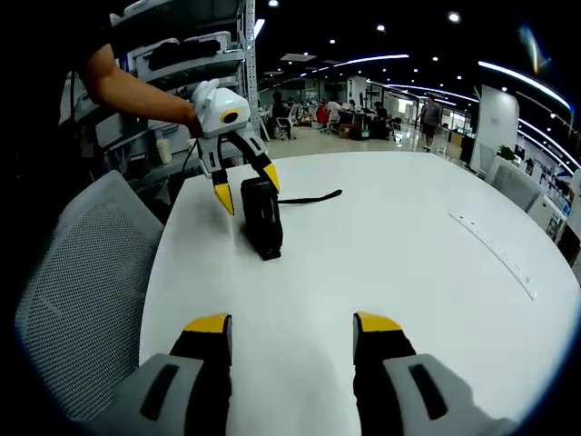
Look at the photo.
The image puts the surface at [430, 303] at a depth of 6.9 inches.
The image puts the surface at [335, 141] at a depth of 158.0 inches.
The image puts the surface at [408, 323] at a depth of 6.4 inches.
The image puts the surface at [277, 122] at a depth of 161.6 inches.
The image puts the surface at [289, 118] at a depth of 156.0 inches.
The image puts the surface at [235, 198] at a depth of 15.6 inches.
Straight-line distance, the surface at [277, 122] to the surface at [289, 118]: 12.5 inches.
